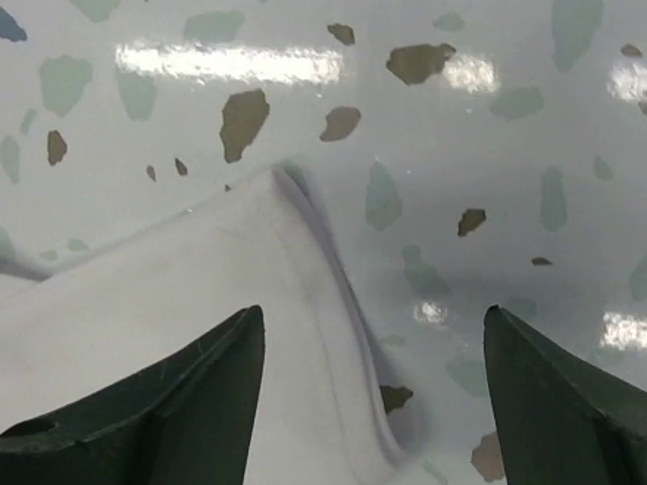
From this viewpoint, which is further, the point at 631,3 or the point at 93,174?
the point at 93,174

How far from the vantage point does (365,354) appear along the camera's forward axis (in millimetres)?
189

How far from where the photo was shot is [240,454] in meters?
0.125

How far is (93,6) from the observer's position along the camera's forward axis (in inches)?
7.58

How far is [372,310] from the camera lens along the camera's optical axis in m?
0.185

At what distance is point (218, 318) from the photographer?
206 millimetres

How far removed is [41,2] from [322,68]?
0.100m

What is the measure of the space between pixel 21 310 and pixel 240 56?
134mm

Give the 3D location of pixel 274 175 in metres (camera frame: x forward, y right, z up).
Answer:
(0.184, -0.015, 0.021)

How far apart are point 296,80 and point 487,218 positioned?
7.0cm

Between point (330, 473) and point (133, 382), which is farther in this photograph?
point (330, 473)

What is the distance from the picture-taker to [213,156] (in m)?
0.191

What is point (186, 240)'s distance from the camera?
202mm

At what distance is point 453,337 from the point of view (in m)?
0.177

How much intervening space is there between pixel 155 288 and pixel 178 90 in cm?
7.0

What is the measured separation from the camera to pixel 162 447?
0.082m

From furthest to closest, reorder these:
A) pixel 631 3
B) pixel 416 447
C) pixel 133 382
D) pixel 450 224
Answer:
pixel 416 447 → pixel 450 224 → pixel 631 3 → pixel 133 382

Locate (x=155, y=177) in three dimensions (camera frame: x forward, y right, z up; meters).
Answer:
(0.200, -0.056, 0.022)

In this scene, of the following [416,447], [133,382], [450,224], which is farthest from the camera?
[416,447]

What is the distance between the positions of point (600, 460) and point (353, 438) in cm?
13.7

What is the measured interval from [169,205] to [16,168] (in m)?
0.064

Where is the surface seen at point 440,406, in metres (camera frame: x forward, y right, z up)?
(0.184, 0.038, -0.053)

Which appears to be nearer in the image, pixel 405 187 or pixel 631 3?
pixel 631 3
